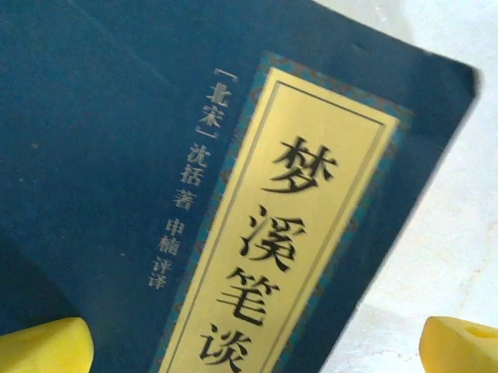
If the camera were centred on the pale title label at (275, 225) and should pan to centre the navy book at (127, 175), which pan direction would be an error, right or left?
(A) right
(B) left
A

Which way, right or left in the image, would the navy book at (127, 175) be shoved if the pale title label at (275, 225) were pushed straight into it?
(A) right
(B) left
B

